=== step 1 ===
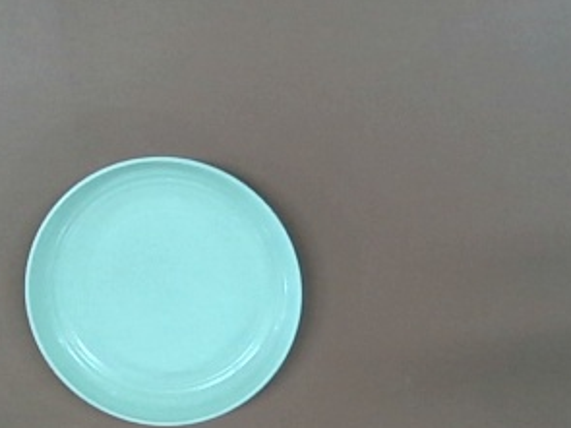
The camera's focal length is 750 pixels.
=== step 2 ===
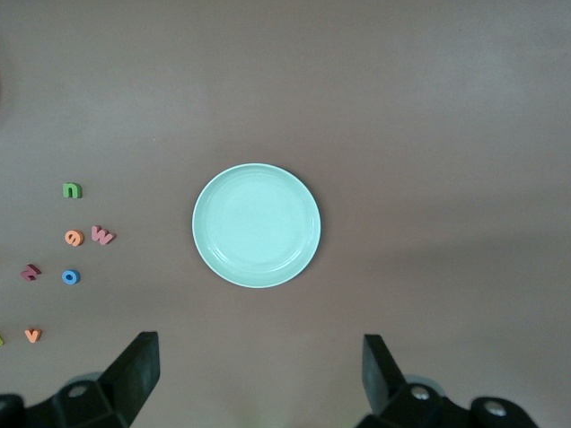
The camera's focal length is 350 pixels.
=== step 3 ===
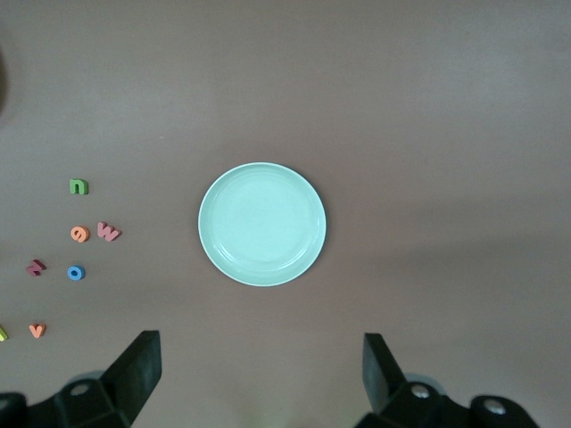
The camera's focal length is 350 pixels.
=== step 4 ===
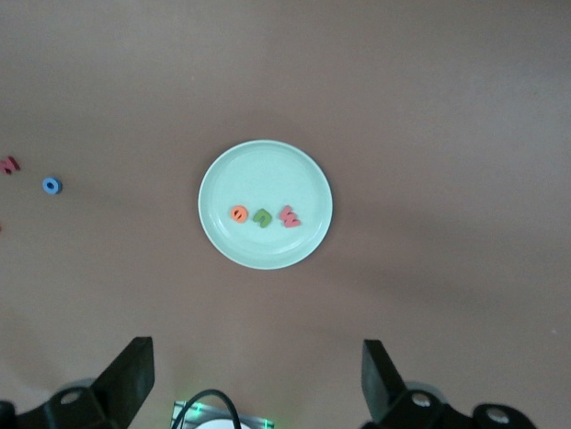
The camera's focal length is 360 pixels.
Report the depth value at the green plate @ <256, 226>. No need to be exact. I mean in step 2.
Its depth is about 559 mm.
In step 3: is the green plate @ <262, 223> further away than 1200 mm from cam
nope
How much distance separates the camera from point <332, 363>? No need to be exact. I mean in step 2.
Estimated at 608 mm.
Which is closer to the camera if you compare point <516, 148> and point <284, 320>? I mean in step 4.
Looks like point <516, 148>.
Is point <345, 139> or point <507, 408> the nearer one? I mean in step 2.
Point <507, 408> is the nearer one.
